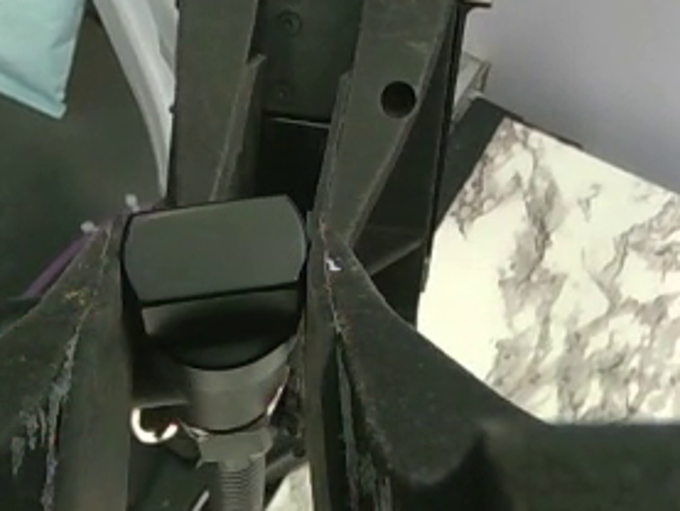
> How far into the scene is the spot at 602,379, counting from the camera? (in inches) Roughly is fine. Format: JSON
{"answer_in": 25}
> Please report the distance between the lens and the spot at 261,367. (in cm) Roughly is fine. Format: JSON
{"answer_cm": 14}
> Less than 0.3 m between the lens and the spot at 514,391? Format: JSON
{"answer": false}
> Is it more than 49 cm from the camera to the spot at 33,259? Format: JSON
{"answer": true}
